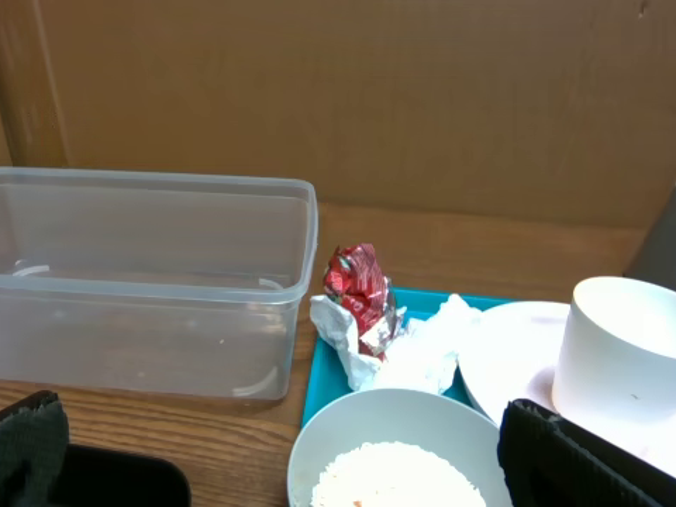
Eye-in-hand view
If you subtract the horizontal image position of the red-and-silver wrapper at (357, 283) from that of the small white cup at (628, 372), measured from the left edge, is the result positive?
yes
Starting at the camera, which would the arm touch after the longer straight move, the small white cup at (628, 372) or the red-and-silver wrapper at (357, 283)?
the red-and-silver wrapper
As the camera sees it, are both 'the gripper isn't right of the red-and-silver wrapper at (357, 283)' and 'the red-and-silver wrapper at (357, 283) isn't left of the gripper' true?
yes
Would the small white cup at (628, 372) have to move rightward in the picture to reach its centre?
no
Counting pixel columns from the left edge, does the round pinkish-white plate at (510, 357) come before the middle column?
no
